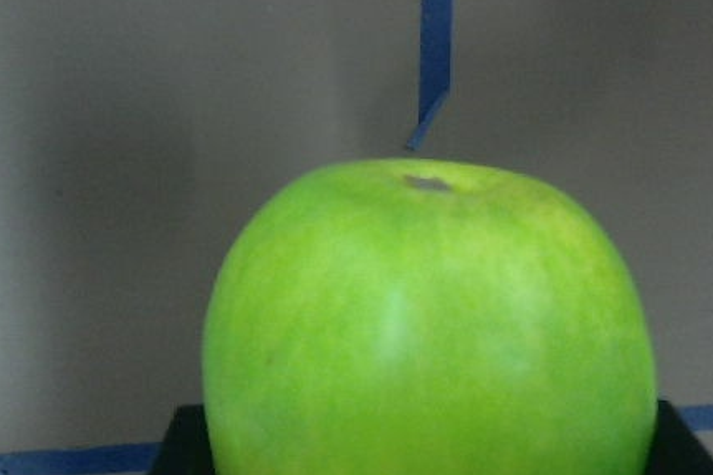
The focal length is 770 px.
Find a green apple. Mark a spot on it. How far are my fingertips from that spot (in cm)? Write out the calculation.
Where the fingertips would meet: pixel (417, 428), depth ≈ 16.0 cm
Green apple: pixel (429, 369), depth ≈ 13.3 cm
Ahead = object depth − fingertip depth = 13.3 − 16.0 = -2.7 cm
Right of the fingertips ≈ 0.0 cm
Down from the fingertips ≈ -2.0 cm
Total distance = √(ahead² + right² + down²) = √((-2.7)² + 0.0² + (-2.0)²) = 3.4 cm
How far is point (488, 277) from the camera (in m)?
0.143
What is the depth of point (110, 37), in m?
0.220
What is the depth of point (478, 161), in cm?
23.8
